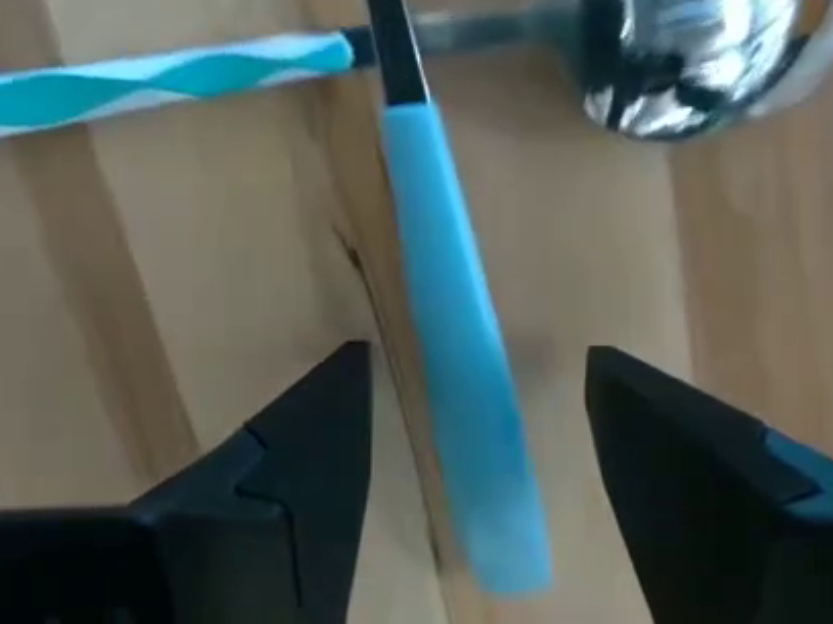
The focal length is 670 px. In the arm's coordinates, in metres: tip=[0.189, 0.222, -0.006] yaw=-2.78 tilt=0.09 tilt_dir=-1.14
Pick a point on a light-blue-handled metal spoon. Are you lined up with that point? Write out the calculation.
Light-blue-handled metal spoon: pixel (453, 348)
Where the gripper would land: (497, 369)
Error right in the picture ~ -0.007 m
Error up in the picture ~ 0.007 m
Picture right, in the arm's axes = (cos(yaw), sin(yaw)) = (cos(-2.78), sin(-2.78)) = (-0.935, -0.354)
Picture up, in the arm's axes = (-sin(yaw), cos(yaw)) = (0.354, -0.935)
Move = error right * picture right + error up * picture up = -0.007 * (-0.935, -0.354) + 0.007 * (0.354, -0.935) = (0.009, -0.004) m
Goal = tip + move = (0.189, 0.222) + (0.009, -0.004) = (0.198, 0.218) m
Length of the move = sqrt(0.009**2 + (-0.004)**2) = 0.010 m
Lined up (within 0.02 m)? 0.010 < 0.02, so yes
